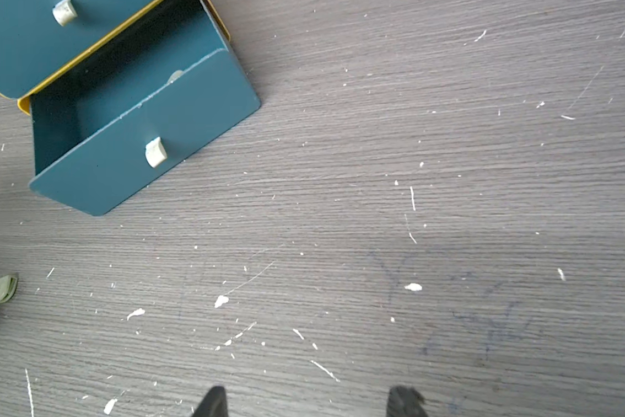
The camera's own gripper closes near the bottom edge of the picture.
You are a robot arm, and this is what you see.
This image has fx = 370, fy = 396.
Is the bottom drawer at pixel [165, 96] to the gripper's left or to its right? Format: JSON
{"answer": "left"}

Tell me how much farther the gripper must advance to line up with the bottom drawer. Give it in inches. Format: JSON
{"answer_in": 8.7}

